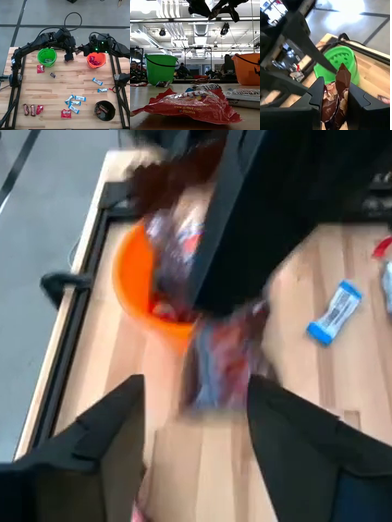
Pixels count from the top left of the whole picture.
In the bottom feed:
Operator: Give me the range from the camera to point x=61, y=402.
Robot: About 439 millimetres from the camera.
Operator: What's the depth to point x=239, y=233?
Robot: I'd estimate 88 millimetres.
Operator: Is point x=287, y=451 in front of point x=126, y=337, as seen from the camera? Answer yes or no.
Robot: yes
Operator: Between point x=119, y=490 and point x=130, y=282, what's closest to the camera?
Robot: Looks like point x=119, y=490.
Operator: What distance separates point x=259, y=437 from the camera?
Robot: Around 94 millimetres.
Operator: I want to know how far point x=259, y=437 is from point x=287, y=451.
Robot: Straight line: 16 millimetres.
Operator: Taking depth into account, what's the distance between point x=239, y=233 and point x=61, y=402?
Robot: I'd say 415 millimetres.
